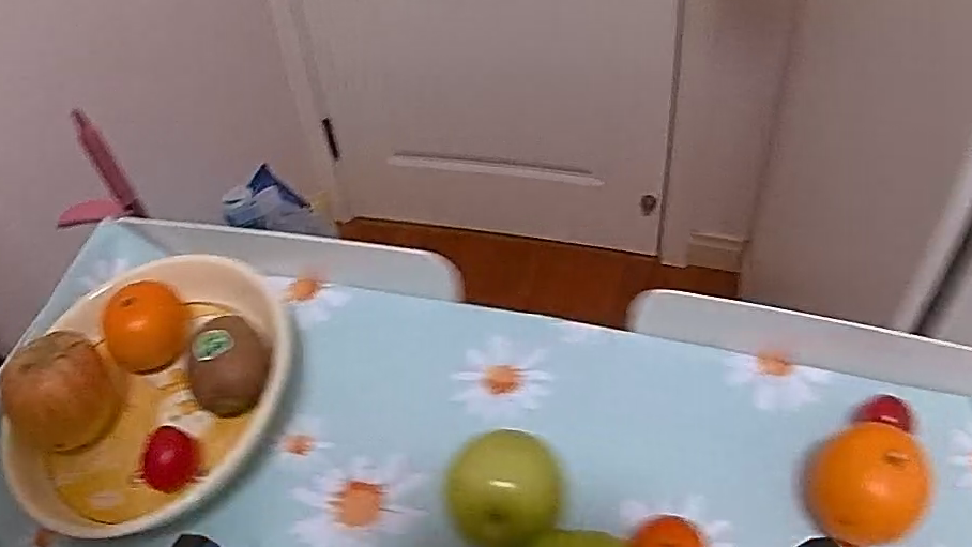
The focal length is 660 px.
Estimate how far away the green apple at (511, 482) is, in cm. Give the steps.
Actual size ≈ 5.0 cm
Opposite edges: (453, 520), (553, 456)
Size in the image = √((553 - 453)² + (520 - 456)²) = 119 px
Distance from the camera = focal length × actual size / size in the image = 660 × 5.0 / 119 = 27.7 cm
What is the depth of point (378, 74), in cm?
125.5
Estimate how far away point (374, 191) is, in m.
1.525
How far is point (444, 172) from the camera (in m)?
1.431
